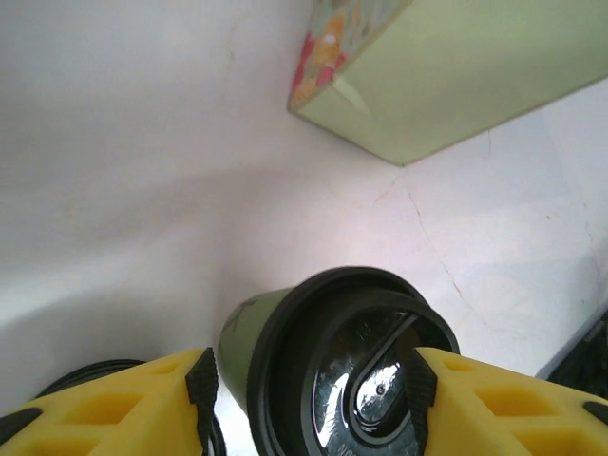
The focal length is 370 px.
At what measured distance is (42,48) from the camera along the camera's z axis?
0.202 meters

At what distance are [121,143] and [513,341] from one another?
36.5 centimetres

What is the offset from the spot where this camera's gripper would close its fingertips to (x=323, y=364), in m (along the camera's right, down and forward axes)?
(0.005, 0.009, 0.027)

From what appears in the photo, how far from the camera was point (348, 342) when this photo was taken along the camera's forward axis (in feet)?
0.413

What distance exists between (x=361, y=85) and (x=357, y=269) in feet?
0.417

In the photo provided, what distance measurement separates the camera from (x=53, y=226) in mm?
193

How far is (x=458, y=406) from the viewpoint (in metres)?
0.064

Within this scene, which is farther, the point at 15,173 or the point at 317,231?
the point at 317,231

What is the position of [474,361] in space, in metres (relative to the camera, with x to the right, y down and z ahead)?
(0.036, 0.029, 0.079)

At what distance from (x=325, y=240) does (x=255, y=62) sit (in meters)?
0.136

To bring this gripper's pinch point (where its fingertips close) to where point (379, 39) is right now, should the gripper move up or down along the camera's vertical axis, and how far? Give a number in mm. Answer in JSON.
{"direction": "up", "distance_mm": 130}

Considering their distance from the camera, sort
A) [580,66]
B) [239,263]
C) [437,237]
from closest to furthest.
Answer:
1. [580,66]
2. [239,263]
3. [437,237]

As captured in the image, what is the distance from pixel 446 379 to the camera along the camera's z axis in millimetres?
72

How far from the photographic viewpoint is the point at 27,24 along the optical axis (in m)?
0.200

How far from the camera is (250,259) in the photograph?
24.0 cm

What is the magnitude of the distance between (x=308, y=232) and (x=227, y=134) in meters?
0.085

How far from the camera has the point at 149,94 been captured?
0.225 meters

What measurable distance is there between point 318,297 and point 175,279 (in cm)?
11.4

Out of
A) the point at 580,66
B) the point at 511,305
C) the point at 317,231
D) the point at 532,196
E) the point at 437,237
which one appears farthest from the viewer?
the point at 532,196

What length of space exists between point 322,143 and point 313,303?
0.170m

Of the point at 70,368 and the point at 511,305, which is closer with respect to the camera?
the point at 70,368

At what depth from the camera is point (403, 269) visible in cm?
29.8

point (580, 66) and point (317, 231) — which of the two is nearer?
point (580, 66)

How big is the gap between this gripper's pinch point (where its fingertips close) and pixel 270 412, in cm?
4.3

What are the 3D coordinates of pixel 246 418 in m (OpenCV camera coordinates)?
(-0.035, 0.115, 0.223)

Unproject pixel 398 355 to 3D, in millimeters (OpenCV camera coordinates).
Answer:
(34, 47, 135)

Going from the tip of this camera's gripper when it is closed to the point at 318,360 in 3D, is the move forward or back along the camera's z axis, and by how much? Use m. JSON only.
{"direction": "forward", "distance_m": 0.026}
